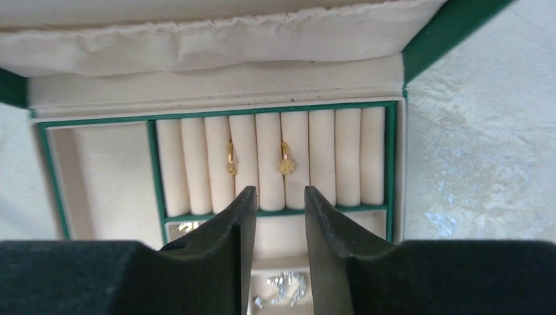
Let me know whether the point at (271, 96) is farther from the camera than 20 cm. (Y/N)
Answer: N
Which is at a greater distance from the camera, the point at (359, 139) or the point at (516, 54)?
Answer: Given the point at (359, 139) and the point at (516, 54), the farther one from the lens is the point at (516, 54).
How far apart, point to point, are the point at (119, 52) and the point at (317, 146)?
Answer: Straight-line distance, the point at (119, 52) to the point at (317, 146): 11.5 cm.
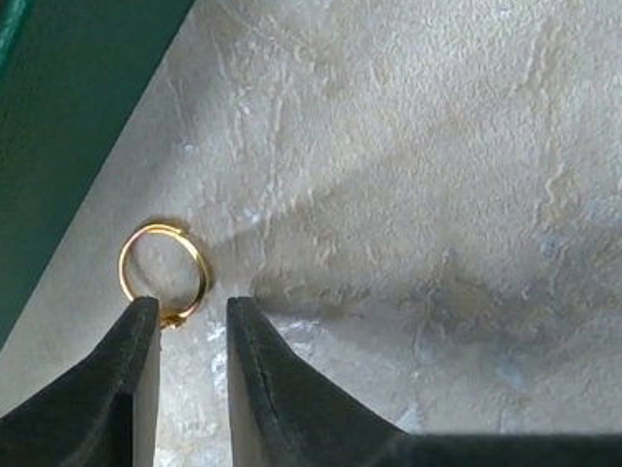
Let me know whether the point at (504, 179) is farther from the camera than 8 cm. (Y/N)
Answer: Y
Which is at a greater distance from the camera, the point at (621, 226) or the point at (442, 406)?
Answer: Given the point at (621, 226) and the point at (442, 406), the farther one from the lens is the point at (442, 406).
How far apart, point to point, are the point at (477, 316) and the point at (584, 150)?
Answer: Straight-line distance, the point at (477, 316) to the point at (584, 150): 3.6 cm.
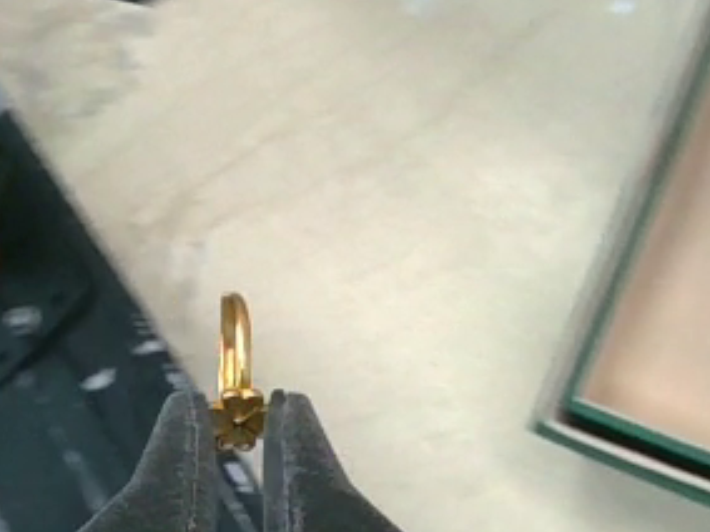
Let me know whether the point at (390, 53) is farther from the camera than 90 cm. (Y/N)
Answer: N
Which is at a greater distance from the camera, the point at (390, 327) or the point at (56, 181)?
Answer: Given the point at (390, 327) and the point at (56, 181), the farther one from the lens is the point at (56, 181).
How far apart, point to point, are the point at (179, 71) and the point at (124, 365)?
Answer: Straight-line distance, the point at (179, 71) to the point at (124, 365): 14.1 cm.
